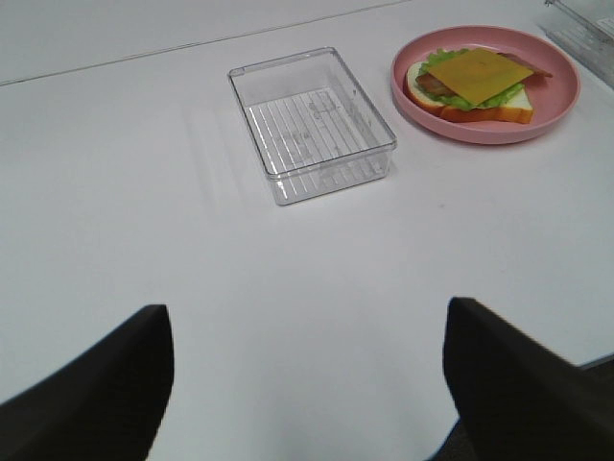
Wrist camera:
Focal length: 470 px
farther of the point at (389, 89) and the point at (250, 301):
point at (389, 89)
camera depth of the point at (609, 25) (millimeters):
582
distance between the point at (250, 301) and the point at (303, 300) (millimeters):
46
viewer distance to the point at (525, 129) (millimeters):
494
